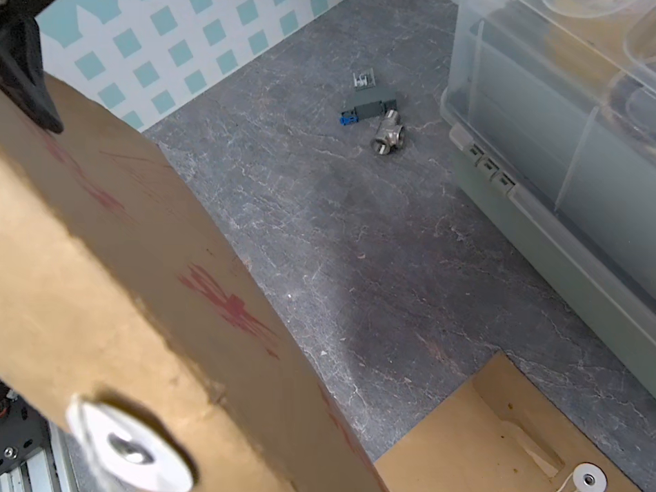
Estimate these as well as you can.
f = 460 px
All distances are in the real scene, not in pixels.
Please estimate how far point (442, 143) lies from point (351, 351).
Answer:
26.9cm
Of point (360, 153) and point (351, 351), which is a longer way from the camera?
Answer:
point (360, 153)
What is the distance between the camera and point (232, 50)?
Answer:
77.3cm
For point (370, 206) and point (644, 130), which is farther from the camera?
Answer:
point (370, 206)
Find the distance between point (442, 143) and the camera.
Answer:
57.8cm
